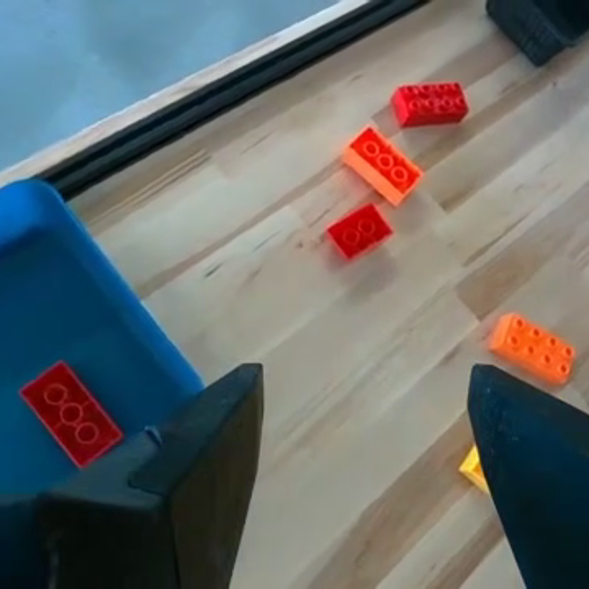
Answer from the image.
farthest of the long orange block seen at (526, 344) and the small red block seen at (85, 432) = long orange block
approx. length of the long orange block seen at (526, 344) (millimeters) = 72
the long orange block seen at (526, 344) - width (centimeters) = 3.6
